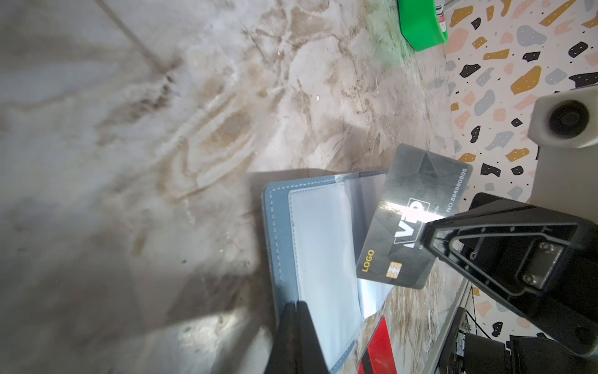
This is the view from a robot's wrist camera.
> Who's farther from the camera here, the black VIP credit card at [414, 220] or the spot at [403, 23]?
the spot at [403, 23]
> Who's farther from the camera here, the spot at [472, 157] or the spot at [155, 75]?
the spot at [472, 157]
> Who's farther from the camera here, the spot at [338, 87] or the spot at [137, 108]?
the spot at [338, 87]
> Who's farther from the camera here, the spot at [531, 81] or the spot at [400, 60]?
the spot at [531, 81]
> Find the distance between the black VIP credit card at [414, 220] and the spot at [155, 75].
152 mm
> In the actual world, the spot at [137, 108] is how far from the spot at [403, 23]?
349 mm
